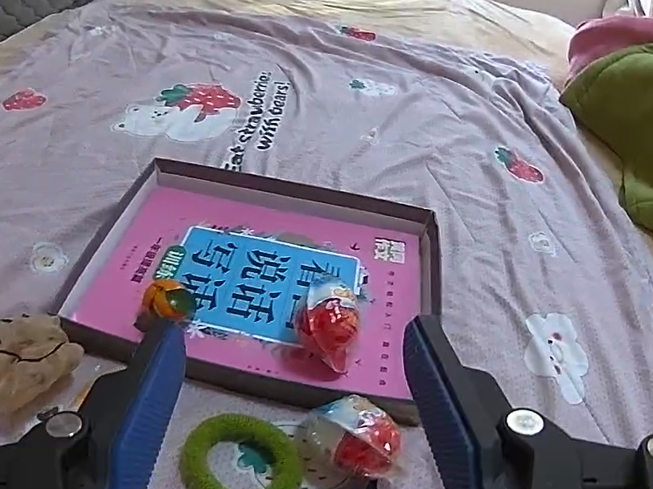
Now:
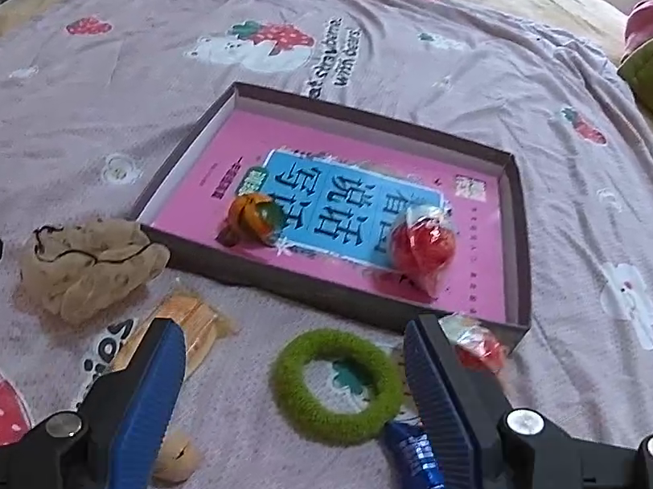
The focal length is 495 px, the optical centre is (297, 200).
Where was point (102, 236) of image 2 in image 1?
[27, 331]
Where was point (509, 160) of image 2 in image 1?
[429, 217]
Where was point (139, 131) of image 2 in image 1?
[66, 214]
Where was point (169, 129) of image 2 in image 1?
[93, 212]
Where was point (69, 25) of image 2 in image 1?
[6, 100]
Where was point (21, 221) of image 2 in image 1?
out of view
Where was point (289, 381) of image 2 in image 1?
[193, 465]
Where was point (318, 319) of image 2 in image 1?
[226, 401]
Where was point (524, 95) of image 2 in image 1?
[456, 138]
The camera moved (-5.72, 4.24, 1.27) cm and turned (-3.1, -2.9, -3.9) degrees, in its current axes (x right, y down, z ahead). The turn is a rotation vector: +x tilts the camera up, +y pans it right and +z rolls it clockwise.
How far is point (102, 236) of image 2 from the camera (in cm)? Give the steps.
Match in image 1: (27, 331)
Lens distortion: too large to triangulate
Depth ≈ 31.4 cm
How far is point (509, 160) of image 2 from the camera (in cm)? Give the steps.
Match in image 1: (429, 217)
Lens distortion: too large to triangulate
Depth ≈ 47.1 cm
